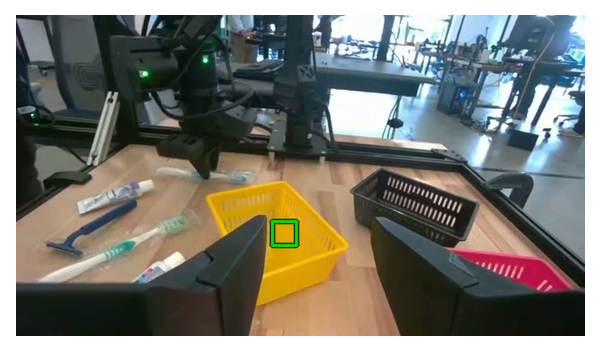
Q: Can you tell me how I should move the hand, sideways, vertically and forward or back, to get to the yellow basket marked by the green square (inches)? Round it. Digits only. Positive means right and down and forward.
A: [-1, +6, +10]
